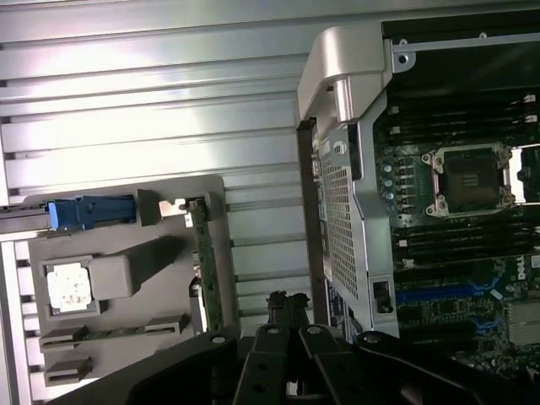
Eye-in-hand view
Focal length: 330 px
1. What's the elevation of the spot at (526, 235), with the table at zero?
about 16 millimeters
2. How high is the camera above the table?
about 367 millimeters
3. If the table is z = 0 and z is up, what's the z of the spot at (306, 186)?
about 16 millimeters
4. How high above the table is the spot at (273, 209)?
about 0 millimeters
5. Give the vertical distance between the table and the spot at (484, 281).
about 15 millimeters
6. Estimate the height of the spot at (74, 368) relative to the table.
about 29 millimeters
